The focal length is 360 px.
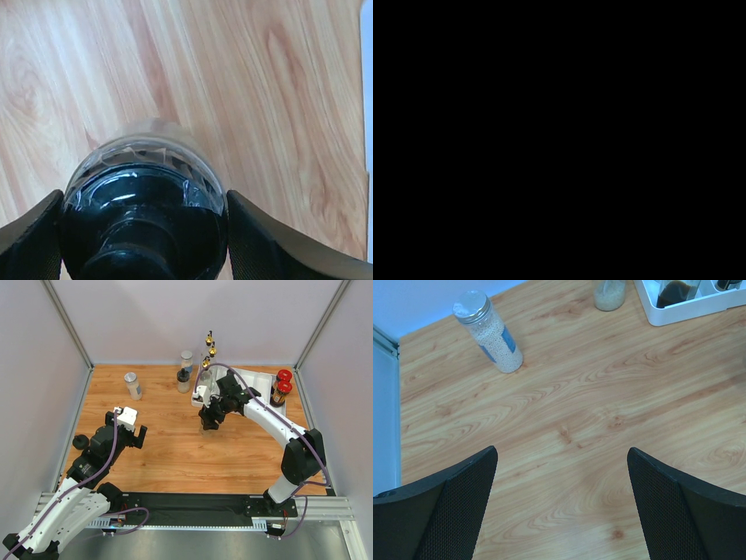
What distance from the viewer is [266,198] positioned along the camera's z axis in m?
0.289

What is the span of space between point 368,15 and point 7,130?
28.2 centimetres

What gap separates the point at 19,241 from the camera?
0.086 m

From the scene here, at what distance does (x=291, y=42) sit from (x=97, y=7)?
14.8cm

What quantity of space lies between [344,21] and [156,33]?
0.453ft

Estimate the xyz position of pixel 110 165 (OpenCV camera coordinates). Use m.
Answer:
(-0.025, 0.008, 0.114)

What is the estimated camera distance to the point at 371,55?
26.3 cm

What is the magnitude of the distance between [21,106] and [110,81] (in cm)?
7.4

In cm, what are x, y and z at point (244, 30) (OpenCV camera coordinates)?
(4.3, -8.1, 27.3)

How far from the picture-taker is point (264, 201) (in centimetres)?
28.9

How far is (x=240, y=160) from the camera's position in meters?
0.285

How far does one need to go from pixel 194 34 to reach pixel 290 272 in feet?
0.728

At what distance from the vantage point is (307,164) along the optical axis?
28.7cm

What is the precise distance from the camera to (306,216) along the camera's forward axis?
0.957 feet

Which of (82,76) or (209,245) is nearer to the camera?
(209,245)

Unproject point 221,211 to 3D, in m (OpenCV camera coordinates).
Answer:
(0.011, 0.024, 0.119)

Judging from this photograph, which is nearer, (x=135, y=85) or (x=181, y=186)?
(x=181, y=186)

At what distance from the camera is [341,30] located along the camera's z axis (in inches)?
10.83

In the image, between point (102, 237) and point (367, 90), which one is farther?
point (367, 90)

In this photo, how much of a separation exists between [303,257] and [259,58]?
0.216 metres

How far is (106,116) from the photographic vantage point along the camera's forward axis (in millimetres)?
277
